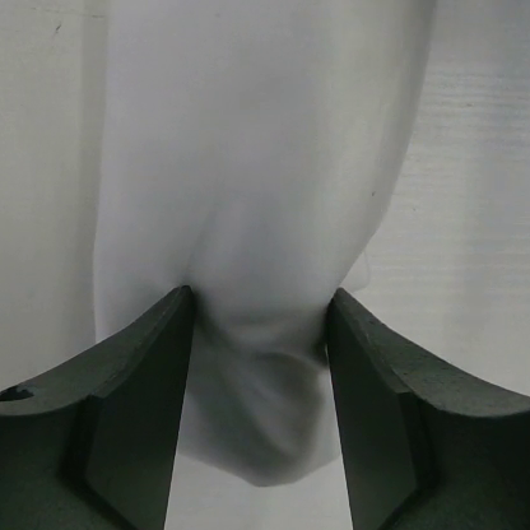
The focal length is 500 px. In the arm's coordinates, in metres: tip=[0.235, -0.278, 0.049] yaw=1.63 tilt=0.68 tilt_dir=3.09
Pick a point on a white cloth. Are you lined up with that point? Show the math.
White cloth: pixel (260, 181)
Spot straight below the gripper: (256, 292)
Gap right in the image ≈ 0.001 m
Gap up in the image ≈ 0.036 m
Image right, in the arm's axes = (cos(yaw), sin(yaw)) = (cos(1.63), sin(1.63)) = (-0.059, 0.998)
Image up, in the arm's axes = (-sin(yaw), cos(yaw)) = (-0.998, -0.059)
Move = gap right × image right + gap up × image up = 0.001 × (-0.059, 0.998) + 0.036 × (-0.998, -0.059) = (-0.036, -0.001) m
New position = tip + move = (0.235, -0.278) + (-0.036, -0.001) = (0.199, -0.279) m
Length of the move = √((-0.036)² + (-0.001)²) = 0.036 m
Lined up (within 0.02 m)? 0.036 ≥ 0.02, so no
